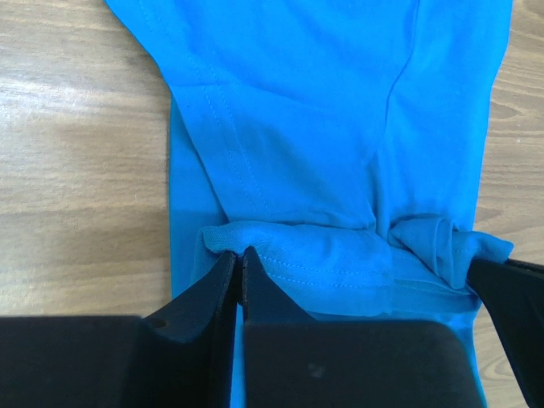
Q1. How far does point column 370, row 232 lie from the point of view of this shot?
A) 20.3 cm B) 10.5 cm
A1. A) 20.3 cm

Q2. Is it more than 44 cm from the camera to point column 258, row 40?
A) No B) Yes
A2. A) No

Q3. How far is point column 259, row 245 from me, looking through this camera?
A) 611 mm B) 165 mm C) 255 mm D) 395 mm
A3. B) 165 mm

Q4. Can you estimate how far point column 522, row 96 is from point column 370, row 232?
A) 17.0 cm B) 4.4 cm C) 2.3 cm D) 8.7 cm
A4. A) 17.0 cm

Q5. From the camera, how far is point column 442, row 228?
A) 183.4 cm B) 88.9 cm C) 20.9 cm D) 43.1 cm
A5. C) 20.9 cm

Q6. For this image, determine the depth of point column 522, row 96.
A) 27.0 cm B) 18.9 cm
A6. A) 27.0 cm

